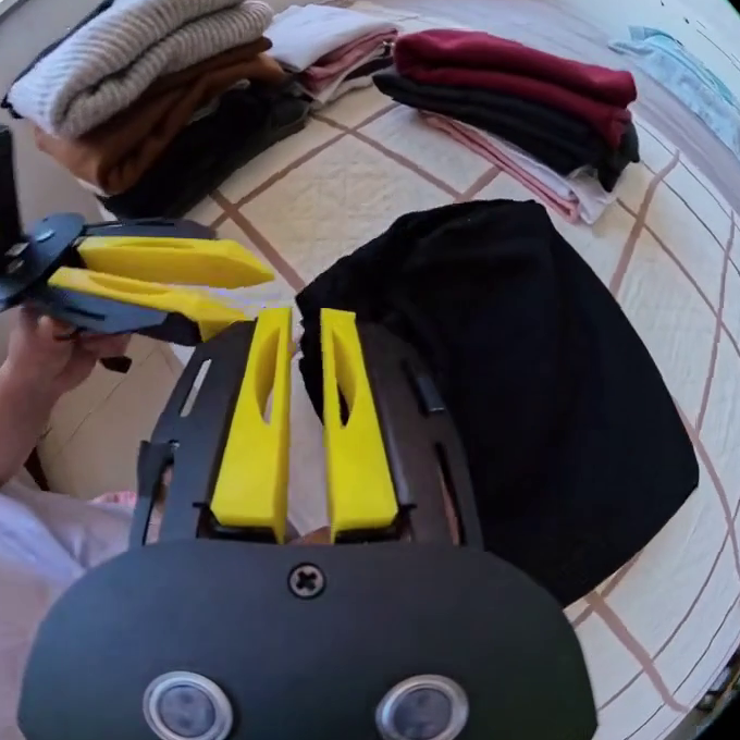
Q1. Is the quilted bed at pixel (335,196) nearer to the camera than the spot at (169,456), or the other way round? Reply in plain English.
A1. The nearer one is the spot at (169,456).

Q2. How far from the camera would you say the spot at (144,497) is? I need it in inches. A rough figure will do. Reply in plain English.
A2. The camera is 2 in from the spot at (144,497).

Q3. Does the camera see the spot at (280,226) from a shorter distance than the spot at (143,350)? Write 1 for yes and 0 for no.
A3. 1

Q4. What is the true 3D distance from the quilted bed at pixel (335,196) to the spot at (248,152)? I need it in inches. A rough figure will do. Reply in plain English.
A4. It comes to 5 in.

Q5. The spot at (262,238) — depth? I need it in inches. A rough figure will do. Reply in plain English.
A5. I'd say 10 in.

Q6. From where the camera stands, is the spot at (565,473) or the spot at (248,152) closer? Reply in plain English.
A6. The spot at (565,473) is nearer.

Q7. For the log: distance between the spot at (280,226) and the spot at (169,456)? I need it in inches. A rough figure will do. Reply in plain English.
A7. Straight line: 10 in.

